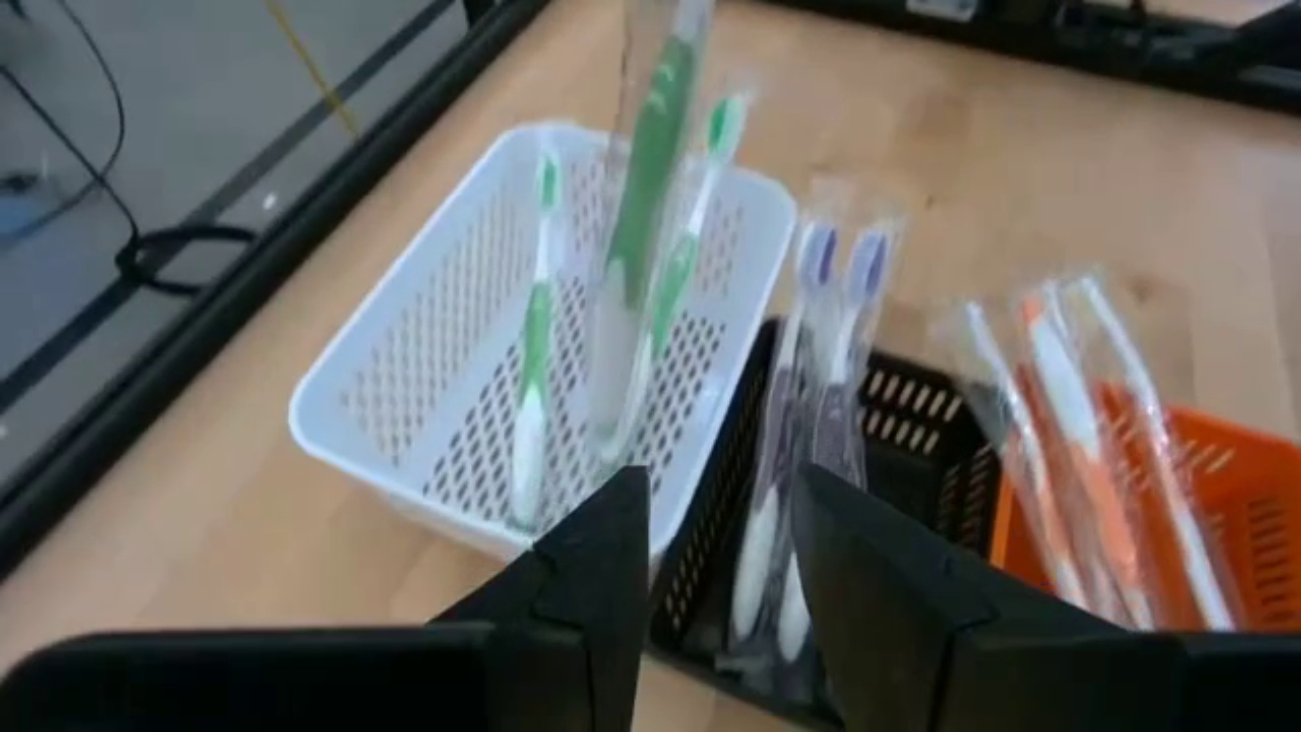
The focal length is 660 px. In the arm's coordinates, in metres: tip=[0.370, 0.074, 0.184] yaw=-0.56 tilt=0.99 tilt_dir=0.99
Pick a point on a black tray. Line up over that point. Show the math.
Black tray: at (907, 407)
Where the gripper would land: (674, 673)
Offset right in the picture ≈ 0.106 m
Offset up in the picture ≈ 0.114 m
Picture right, in the arm's axes = (cos(yaw), sin(yaw)) = (cos(-0.56), sin(-0.56)) = (0.847, -0.531)
Picture up, in the arm's axes = (-sin(yaw), cos(yaw)) = (0.531, 0.847)
Move = offset right * picture right + offset up * picture up = 0.106 * (0.847, -0.531) + 0.114 * (0.531, 0.847) = (0.150, 0.040) m
New position = tip + move = (0.370, 0.074) + (0.150, 0.040) = (0.520, 0.114) m
Length of the move = sqrt(0.150^2 + 0.040^2) = 0.155 m
Already lined up (within 0.02 m)? 0.155 >= 0.02, so no
